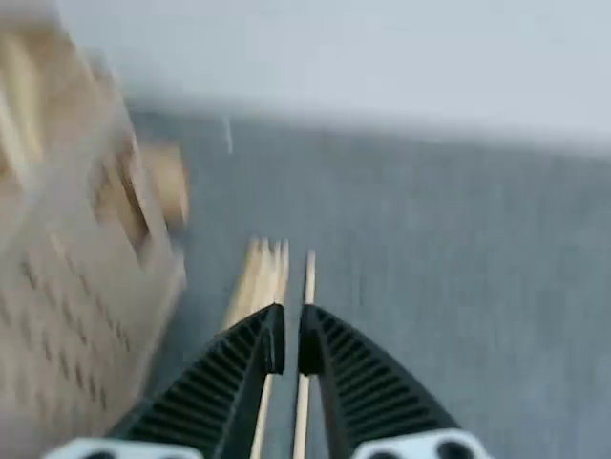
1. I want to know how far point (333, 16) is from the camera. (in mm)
~449 millimetres
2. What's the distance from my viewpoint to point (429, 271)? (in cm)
~36.4 centimetres
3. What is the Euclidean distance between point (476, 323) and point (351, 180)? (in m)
~0.179 metres
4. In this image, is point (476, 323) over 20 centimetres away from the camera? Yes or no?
yes
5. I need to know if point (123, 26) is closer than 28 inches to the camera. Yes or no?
yes
